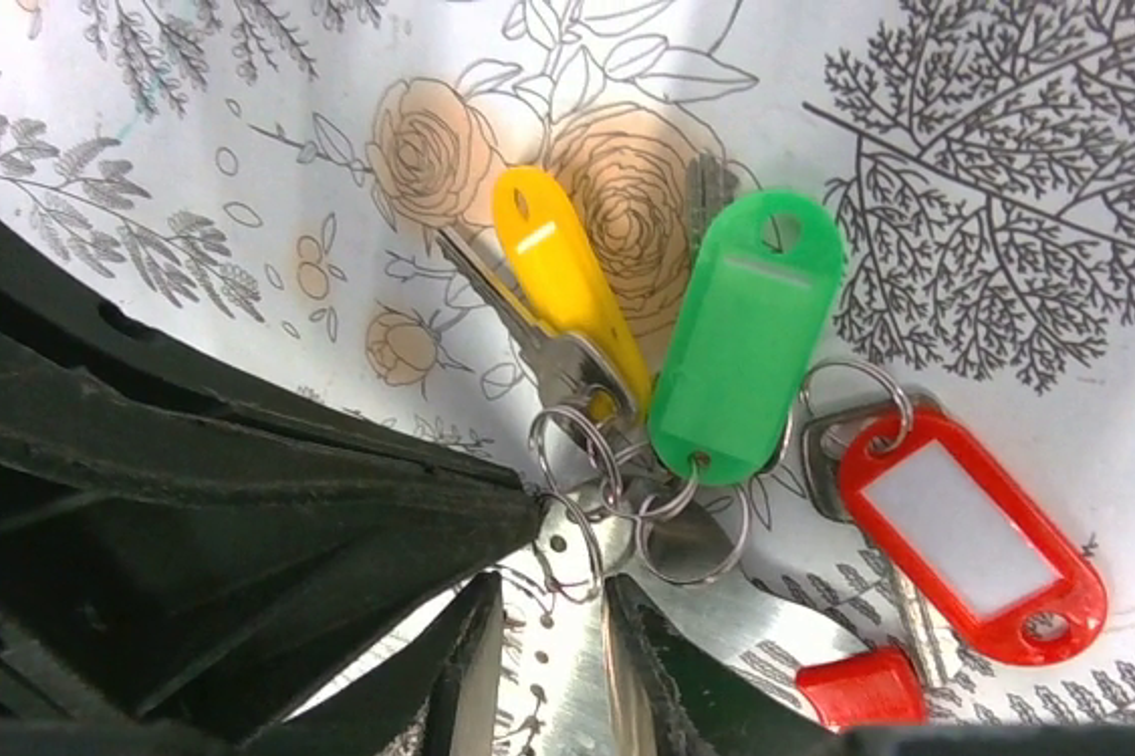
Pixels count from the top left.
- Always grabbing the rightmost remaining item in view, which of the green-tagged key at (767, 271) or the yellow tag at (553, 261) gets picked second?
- the yellow tag
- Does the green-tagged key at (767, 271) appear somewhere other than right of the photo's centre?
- no
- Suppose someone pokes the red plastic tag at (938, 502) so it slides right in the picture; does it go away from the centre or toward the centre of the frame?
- away from the centre
